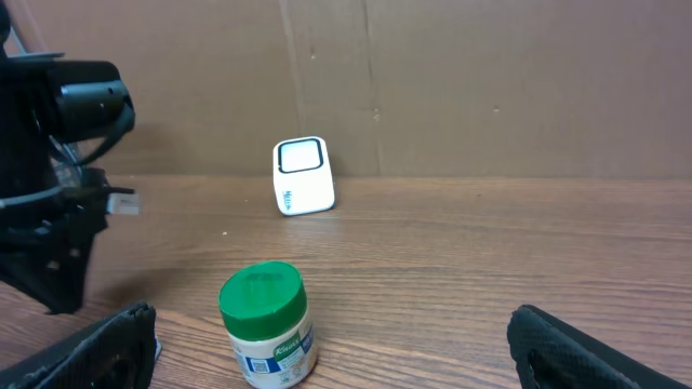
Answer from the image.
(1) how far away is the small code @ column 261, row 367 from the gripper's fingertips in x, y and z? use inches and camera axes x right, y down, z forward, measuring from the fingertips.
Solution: [-2.4, 3.7, 6.4]
